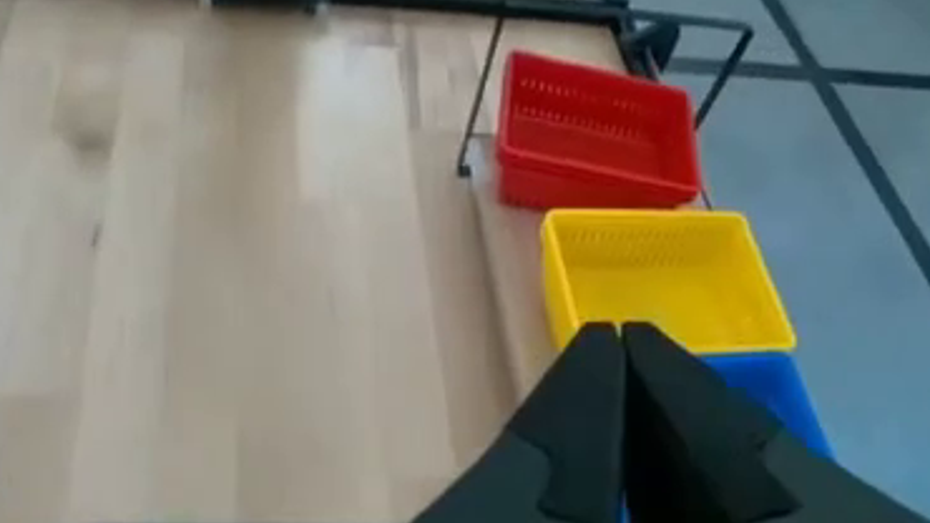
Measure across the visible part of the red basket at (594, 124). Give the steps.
Real size ≈ 15.4 cm
Opposite edges: (498, 130), (692, 130)
Apparent size = 692 - 498 = 194 px
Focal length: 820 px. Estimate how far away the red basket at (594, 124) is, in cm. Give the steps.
Depth = focal length × real size / apparent size = 820 × 15.4 / 194 = 65.1 cm
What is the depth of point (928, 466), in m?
1.712
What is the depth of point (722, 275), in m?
0.599
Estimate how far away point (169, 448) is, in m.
0.510
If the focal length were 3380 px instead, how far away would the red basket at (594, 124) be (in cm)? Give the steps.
Depth = focal length × real size / apparent size = 3380 × 15.4 / 194 = 268.3 cm
